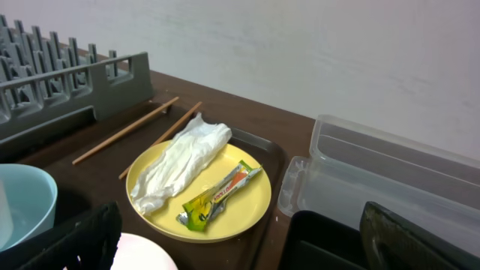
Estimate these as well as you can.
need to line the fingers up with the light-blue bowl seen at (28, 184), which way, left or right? Left
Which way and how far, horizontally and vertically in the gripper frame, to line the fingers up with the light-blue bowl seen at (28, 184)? Left: 21.4 centimetres / down: 7.8 centimetres
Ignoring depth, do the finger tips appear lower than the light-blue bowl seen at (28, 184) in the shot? Yes
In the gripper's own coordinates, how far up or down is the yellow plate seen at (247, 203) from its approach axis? Down: 14.3 centimetres
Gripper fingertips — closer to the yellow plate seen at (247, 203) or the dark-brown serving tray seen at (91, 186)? The yellow plate
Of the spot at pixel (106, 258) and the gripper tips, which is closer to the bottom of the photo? The spot at pixel (106, 258)
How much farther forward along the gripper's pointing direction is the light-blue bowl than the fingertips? 12.9 centimetres
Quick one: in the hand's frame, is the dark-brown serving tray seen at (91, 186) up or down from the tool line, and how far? Down: 11.2 centimetres
